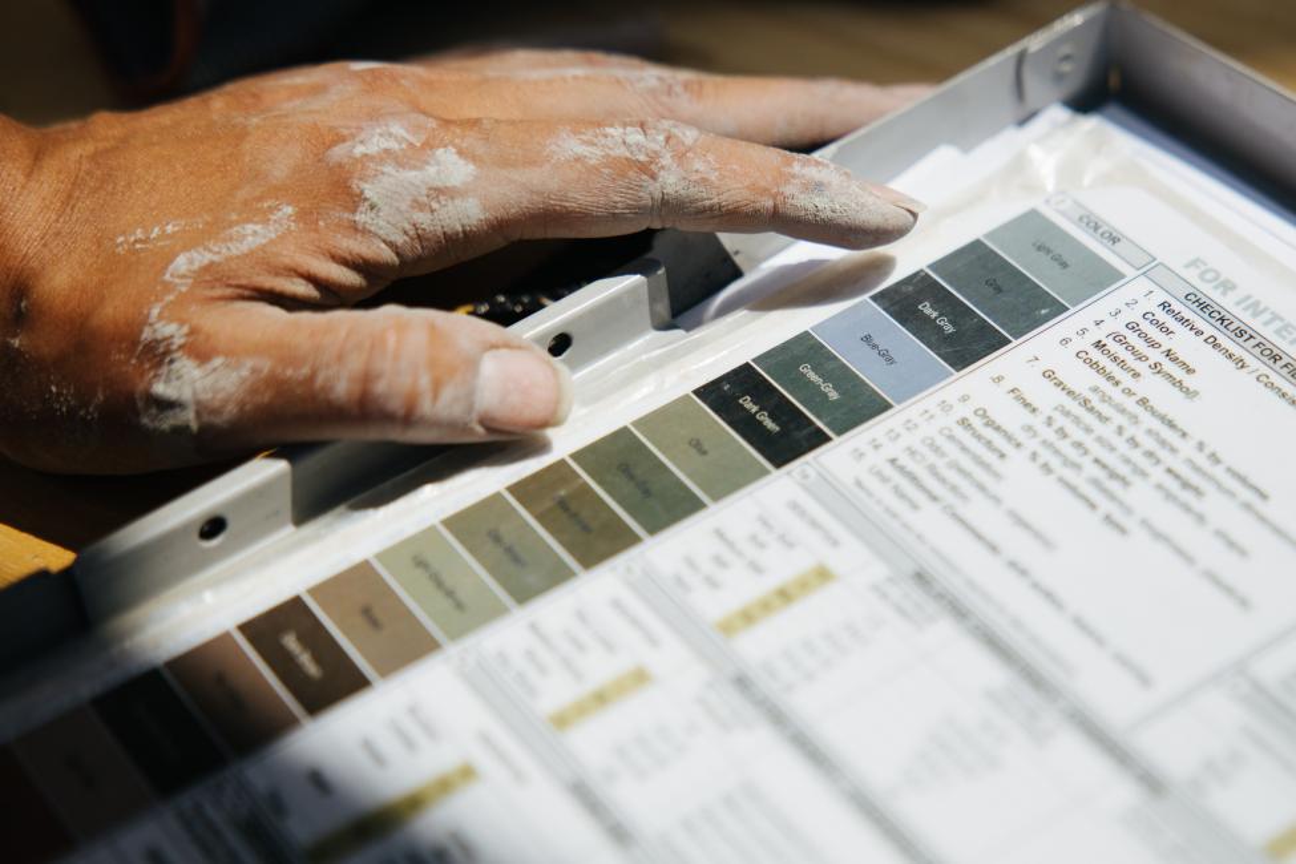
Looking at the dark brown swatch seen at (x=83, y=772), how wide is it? 1.2 centimeters
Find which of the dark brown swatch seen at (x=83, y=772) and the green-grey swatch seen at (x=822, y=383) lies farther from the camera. The green-grey swatch
